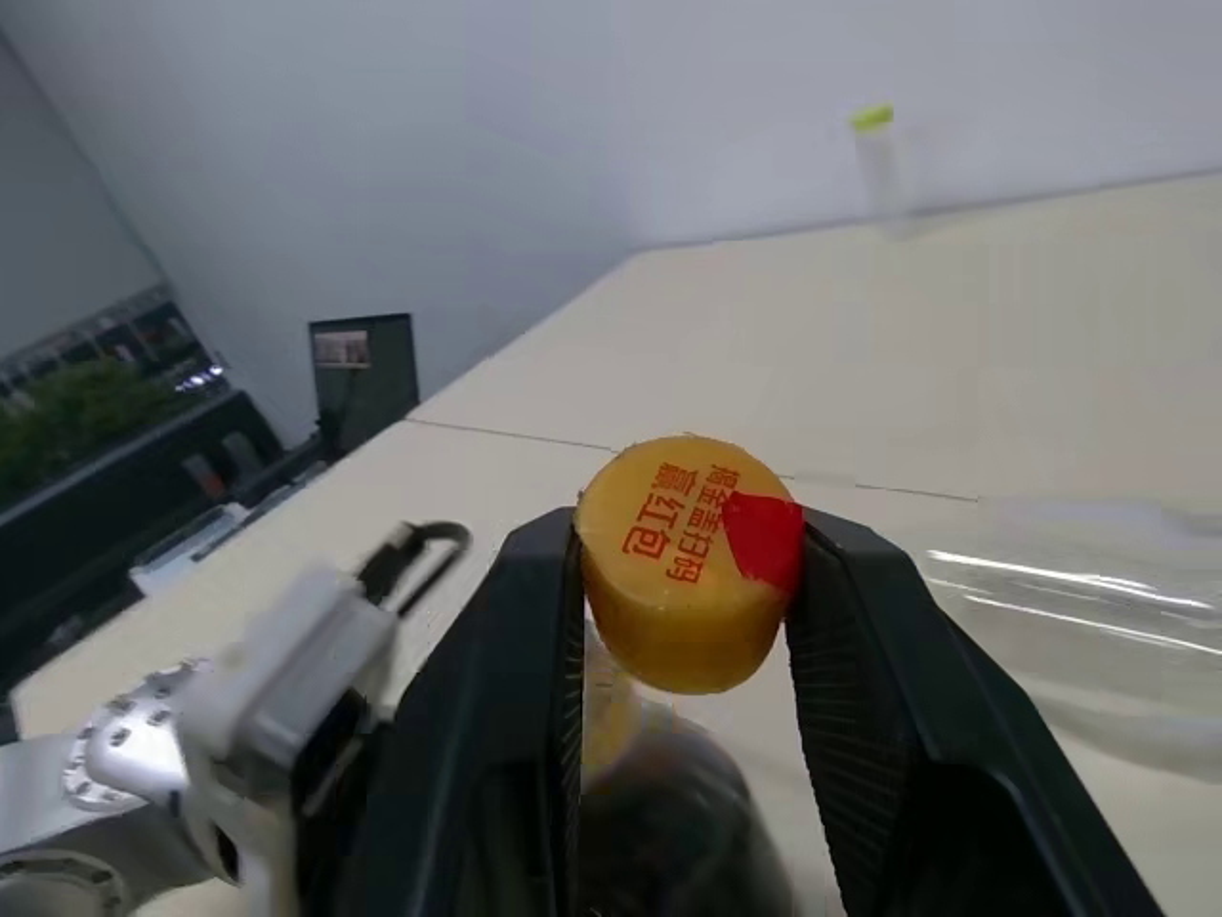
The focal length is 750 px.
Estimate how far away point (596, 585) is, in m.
0.087
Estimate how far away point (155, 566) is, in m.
0.903
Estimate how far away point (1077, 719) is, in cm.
24.7
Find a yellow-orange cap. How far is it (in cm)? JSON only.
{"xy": [682, 560], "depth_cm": 8.6}
